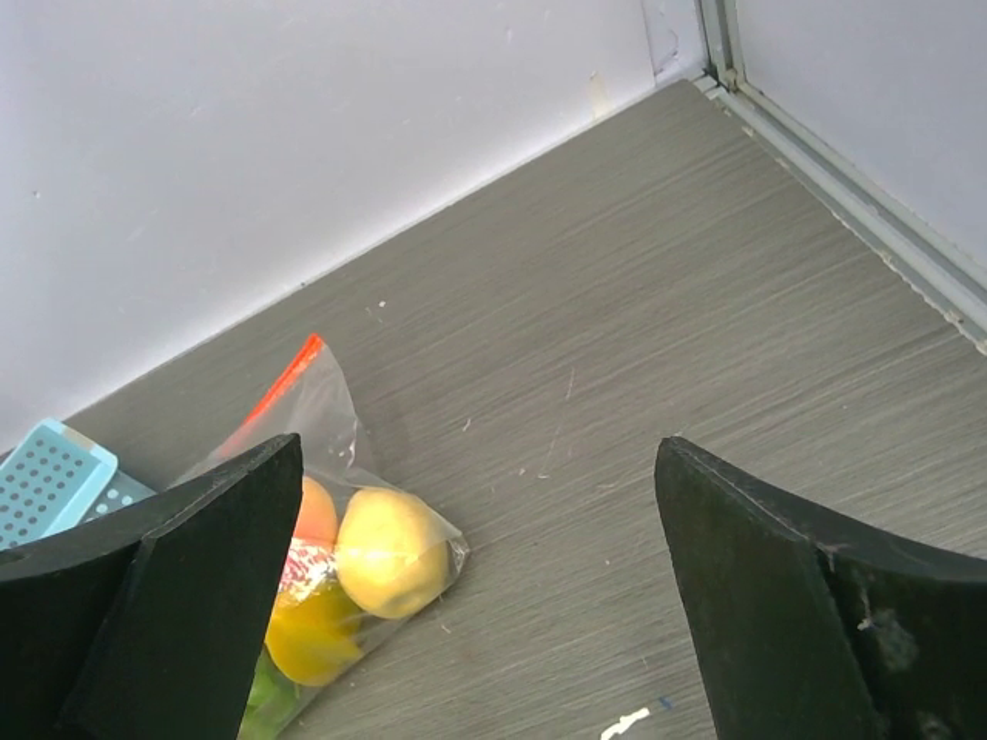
required jaw opening for the yellow fruit at pixel [392, 558]: 0.069 m
closer one (the light blue basket at pixel [64, 481], the yellow fruit at pixel [392, 558]): the yellow fruit
